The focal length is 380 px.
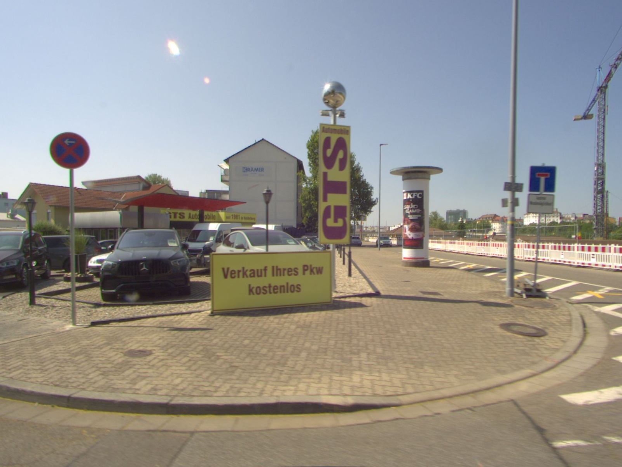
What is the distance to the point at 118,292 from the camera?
8803 mm

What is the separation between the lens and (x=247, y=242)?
37.0 ft

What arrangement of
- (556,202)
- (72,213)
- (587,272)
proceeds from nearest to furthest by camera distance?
(556,202) < (587,272) < (72,213)

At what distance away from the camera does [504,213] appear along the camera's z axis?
901 centimetres

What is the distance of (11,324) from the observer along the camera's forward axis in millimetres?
6852

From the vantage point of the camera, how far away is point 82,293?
10.5 m

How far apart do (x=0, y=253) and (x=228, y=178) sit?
4766 cm

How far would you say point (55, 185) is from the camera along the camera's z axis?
41.2m

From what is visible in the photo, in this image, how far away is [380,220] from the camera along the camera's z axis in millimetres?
37432

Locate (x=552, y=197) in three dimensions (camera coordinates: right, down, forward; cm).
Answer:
(562, -79, 868)

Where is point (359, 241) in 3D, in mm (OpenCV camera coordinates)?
(7509, 1257, 58459)

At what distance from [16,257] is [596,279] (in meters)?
18.6

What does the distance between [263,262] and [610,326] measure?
6348 mm

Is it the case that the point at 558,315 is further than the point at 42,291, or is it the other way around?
the point at 42,291

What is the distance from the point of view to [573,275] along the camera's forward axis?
14.6 meters

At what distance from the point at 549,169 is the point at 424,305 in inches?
173

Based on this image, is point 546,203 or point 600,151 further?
point 600,151

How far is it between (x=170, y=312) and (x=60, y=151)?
3228mm

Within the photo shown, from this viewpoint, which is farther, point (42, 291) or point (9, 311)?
point (42, 291)

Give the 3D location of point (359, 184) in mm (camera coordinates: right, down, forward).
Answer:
(7157, -6895, 55955)

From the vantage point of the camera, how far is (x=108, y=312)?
7.47 meters

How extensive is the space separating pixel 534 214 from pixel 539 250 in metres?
14.2

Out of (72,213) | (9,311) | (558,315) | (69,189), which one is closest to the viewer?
(558,315)
